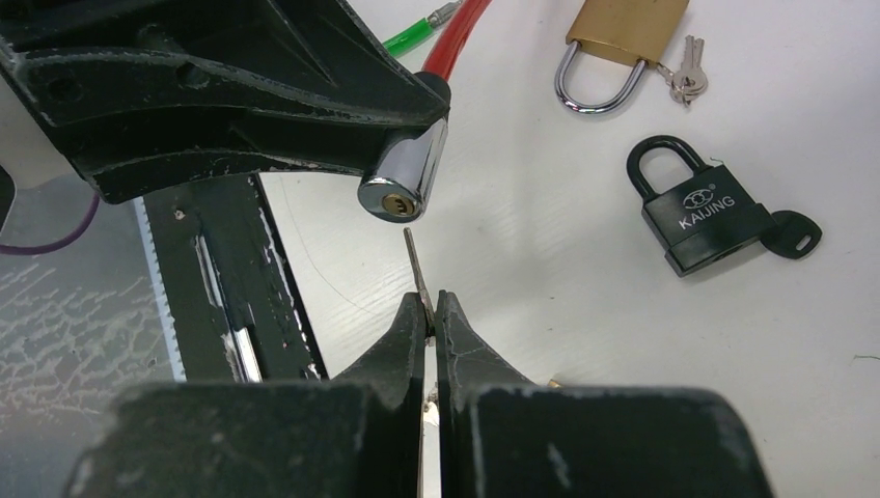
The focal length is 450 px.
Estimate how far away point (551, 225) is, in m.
0.31
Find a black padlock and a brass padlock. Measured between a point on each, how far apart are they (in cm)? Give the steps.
Black padlock: at (704, 217), depth ≈ 25.7 cm
Brass padlock: at (622, 30), depth ≈ 30.9 cm
Difference in the image plane ≈ 13.6 cm
Depth difference = 30.9 - 25.7 = 5.2 cm
Total distance = √(difference in the image plane² + depth difference²) = √(13.6² + 5.2²) = 14.6 cm
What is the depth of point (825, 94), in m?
0.28
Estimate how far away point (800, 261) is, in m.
0.26
